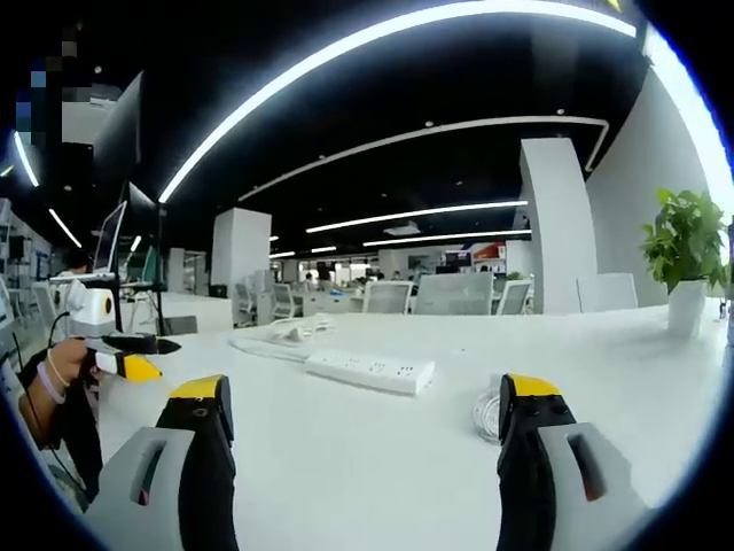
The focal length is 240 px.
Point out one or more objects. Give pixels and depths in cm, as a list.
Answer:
- power strip (369, 371): 33.3 cm

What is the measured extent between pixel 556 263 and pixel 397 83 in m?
2.358

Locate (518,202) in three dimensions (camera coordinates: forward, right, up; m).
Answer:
(3.463, 2.670, 1.244)

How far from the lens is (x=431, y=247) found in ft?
15.244

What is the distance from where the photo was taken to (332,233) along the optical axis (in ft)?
16.080

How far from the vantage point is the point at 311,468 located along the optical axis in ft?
0.500

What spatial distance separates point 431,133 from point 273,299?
10.814 feet

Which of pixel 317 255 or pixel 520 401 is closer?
pixel 520 401

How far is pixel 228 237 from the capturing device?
4.316m

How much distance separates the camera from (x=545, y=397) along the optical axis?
7.1 centimetres

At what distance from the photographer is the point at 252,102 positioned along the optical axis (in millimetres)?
1655

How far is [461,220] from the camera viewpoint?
447.4 centimetres

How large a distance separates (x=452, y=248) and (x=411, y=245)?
0.841m

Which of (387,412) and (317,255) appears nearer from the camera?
(387,412)

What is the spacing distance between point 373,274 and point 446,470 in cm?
455.3

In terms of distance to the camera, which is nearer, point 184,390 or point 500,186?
point 184,390

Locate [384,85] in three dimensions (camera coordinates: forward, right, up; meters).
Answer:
(1.794, 0.192, 1.796)

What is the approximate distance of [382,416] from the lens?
24.9 centimetres
